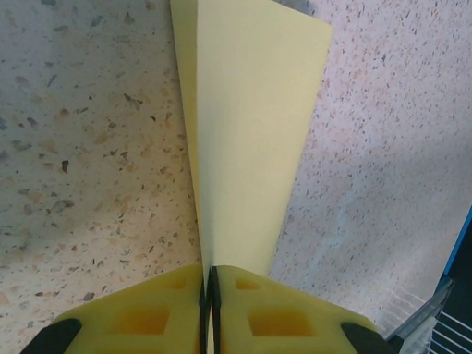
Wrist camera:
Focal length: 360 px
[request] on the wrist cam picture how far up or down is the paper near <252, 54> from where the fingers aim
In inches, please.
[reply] up 1.8
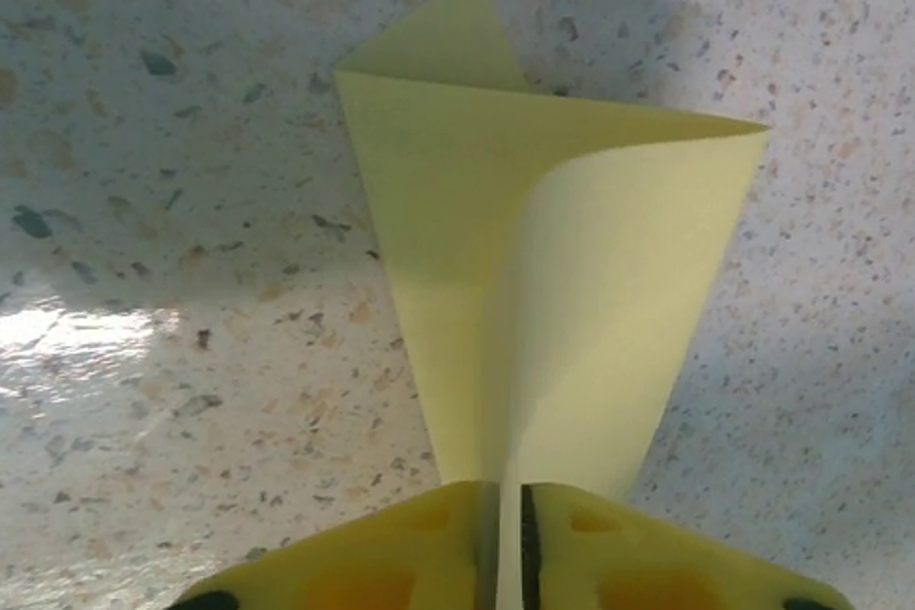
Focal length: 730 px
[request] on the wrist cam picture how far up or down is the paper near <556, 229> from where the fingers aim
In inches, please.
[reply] up 0.7
